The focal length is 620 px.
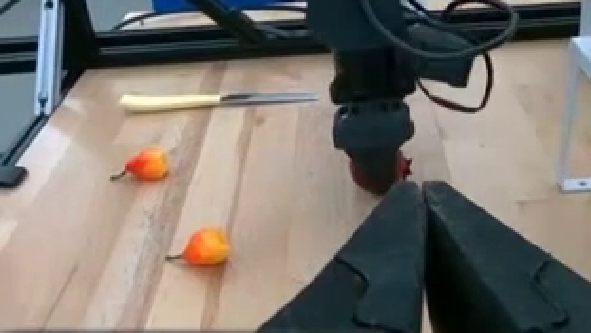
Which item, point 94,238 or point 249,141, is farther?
point 249,141

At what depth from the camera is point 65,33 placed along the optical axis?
0.754 m

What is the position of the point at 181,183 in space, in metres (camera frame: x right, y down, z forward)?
(-0.101, 0.014, 0.573)

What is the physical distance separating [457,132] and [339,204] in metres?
0.154

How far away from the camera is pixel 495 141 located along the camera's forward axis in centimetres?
57.2

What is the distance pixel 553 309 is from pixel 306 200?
473 mm

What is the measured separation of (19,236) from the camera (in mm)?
536

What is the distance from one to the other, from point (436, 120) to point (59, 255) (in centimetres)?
36.2

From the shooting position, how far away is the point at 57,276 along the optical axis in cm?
49.4

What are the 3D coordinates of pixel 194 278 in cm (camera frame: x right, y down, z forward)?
(-7.3, 8.2, 47.4)

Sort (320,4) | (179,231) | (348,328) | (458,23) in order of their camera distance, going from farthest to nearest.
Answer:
(458,23)
(179,231)
(320,4)
(348,328)

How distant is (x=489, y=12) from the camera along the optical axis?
771 millimetres

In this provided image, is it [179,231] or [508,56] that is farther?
[508,56]

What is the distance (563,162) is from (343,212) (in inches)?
7.37

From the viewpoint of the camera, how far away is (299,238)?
1.631 ft

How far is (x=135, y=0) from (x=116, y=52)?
94.24 inches

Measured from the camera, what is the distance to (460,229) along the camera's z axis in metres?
0.083

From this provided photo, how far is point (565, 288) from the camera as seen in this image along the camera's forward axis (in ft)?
0.215

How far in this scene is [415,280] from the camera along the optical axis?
2.74 inches

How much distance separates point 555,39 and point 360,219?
0.409 metres

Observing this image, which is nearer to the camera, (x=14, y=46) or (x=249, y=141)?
(x=249, y=141)

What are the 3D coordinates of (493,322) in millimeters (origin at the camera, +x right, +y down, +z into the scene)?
(21, 16, 65)

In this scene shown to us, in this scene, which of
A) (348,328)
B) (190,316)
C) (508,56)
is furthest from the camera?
(508,56)
